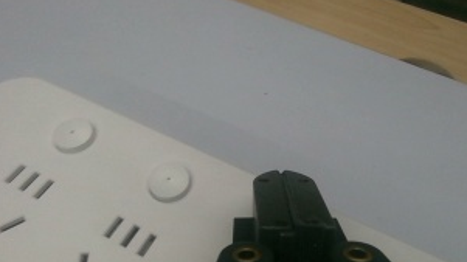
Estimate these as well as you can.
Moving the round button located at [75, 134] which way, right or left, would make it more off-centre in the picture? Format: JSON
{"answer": "left"}
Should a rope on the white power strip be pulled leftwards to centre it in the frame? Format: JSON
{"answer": "no"}
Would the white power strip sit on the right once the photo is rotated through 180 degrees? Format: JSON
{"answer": "yes"}
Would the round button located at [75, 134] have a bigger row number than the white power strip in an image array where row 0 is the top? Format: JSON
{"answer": "no"}
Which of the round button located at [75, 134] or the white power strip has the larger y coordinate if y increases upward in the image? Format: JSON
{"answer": "the round button"}
